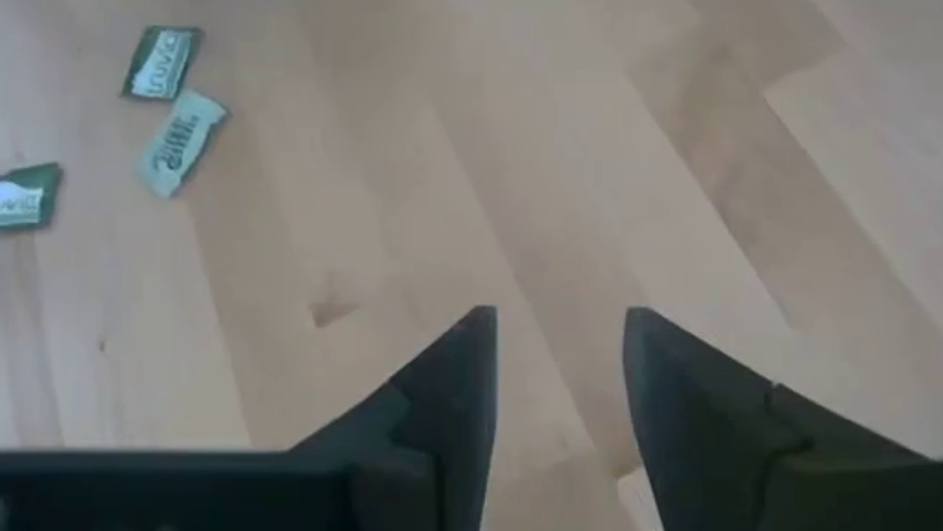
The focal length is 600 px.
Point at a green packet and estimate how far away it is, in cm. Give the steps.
Pixel: (176, 150)
Edge pixels: (151, 188), (206, 100)
Span in pixels = √((206 − 151)² + (188 − 100)²) = 104 px
True span ≈ 5.8 cm
Depth = focal length × true span ÷ span in pixels = 600 × 5.8 ÷ 104 = 33.5 cm
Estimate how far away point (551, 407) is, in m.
0.245
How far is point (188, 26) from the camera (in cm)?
36.0
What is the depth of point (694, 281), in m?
0.251
